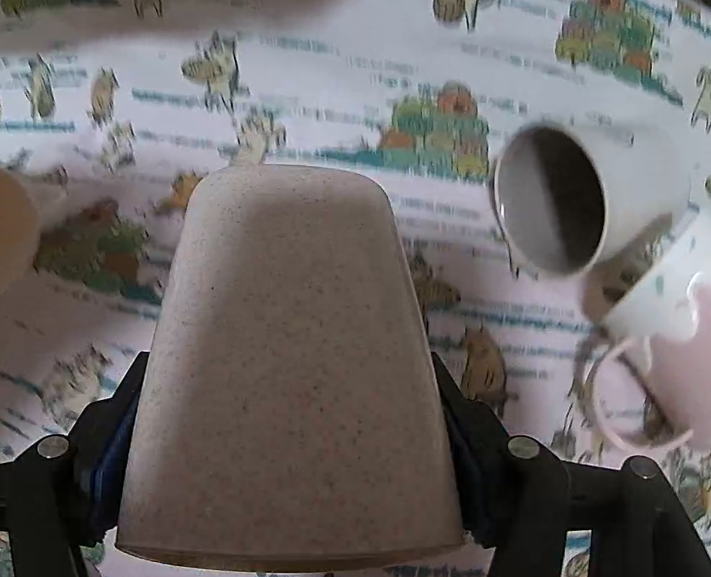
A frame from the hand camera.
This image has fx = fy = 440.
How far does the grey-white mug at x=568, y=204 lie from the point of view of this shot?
25.5 cm
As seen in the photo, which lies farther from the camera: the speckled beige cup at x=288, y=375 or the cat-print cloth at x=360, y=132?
The cat-print cloth
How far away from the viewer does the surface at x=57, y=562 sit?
4.5 cm
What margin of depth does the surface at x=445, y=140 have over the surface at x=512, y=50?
4.8 cm
